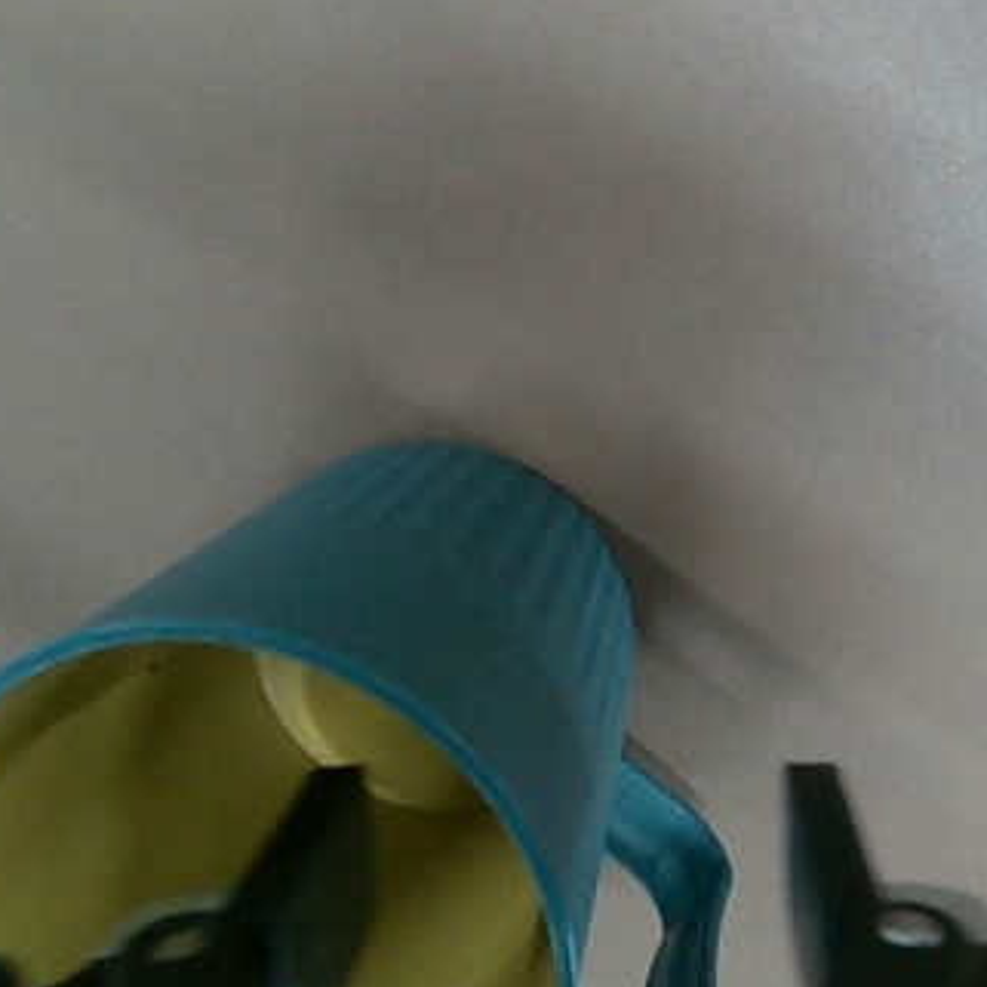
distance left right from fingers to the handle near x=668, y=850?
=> right: 14 millimeters
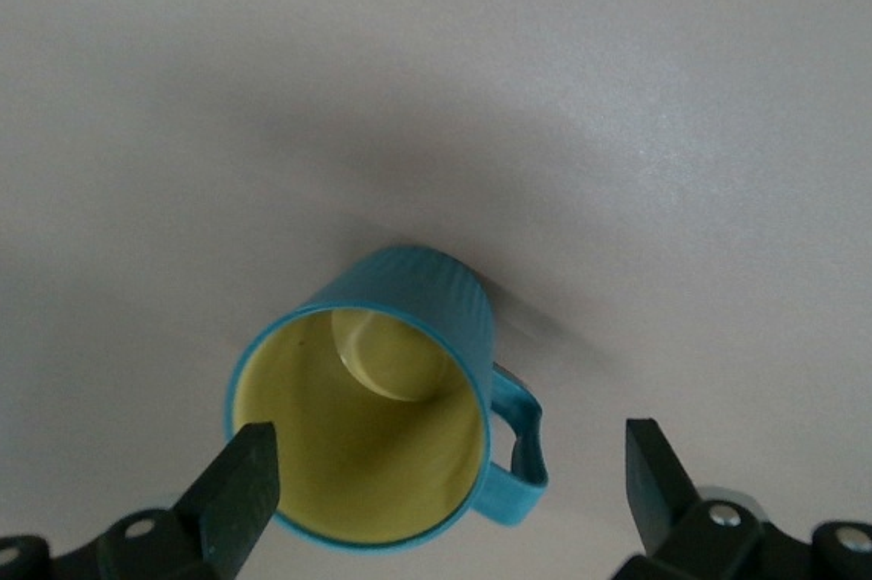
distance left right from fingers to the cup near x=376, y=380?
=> left: 41 millimeters
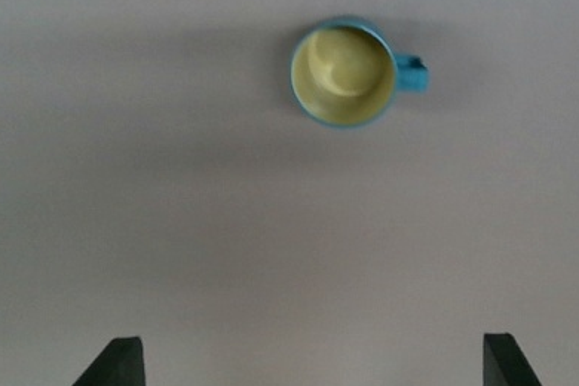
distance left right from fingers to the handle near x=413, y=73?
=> right: 61 millimeters
